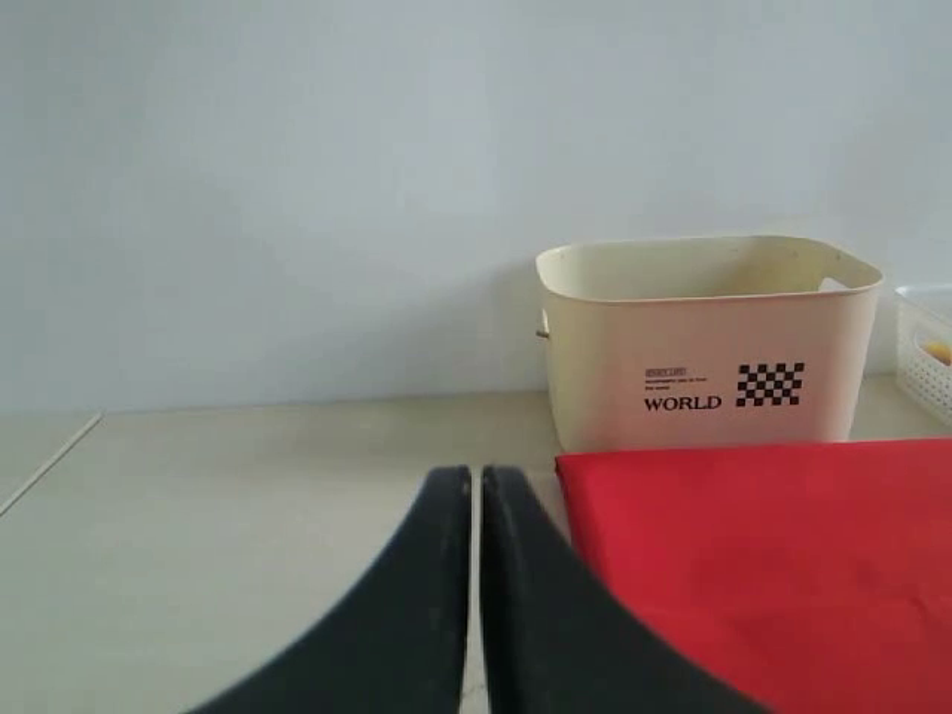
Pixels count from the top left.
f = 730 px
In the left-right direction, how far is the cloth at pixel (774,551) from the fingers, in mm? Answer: 180 mm to the right to line up with the cloth at pixel (774,551).
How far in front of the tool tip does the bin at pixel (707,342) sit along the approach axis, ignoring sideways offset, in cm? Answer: The bin at pixel (707,342): 39.0 cm.
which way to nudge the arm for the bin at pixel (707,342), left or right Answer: Pretty sure it's right.
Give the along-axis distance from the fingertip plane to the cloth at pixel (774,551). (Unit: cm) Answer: That'd be 26.8 cm.
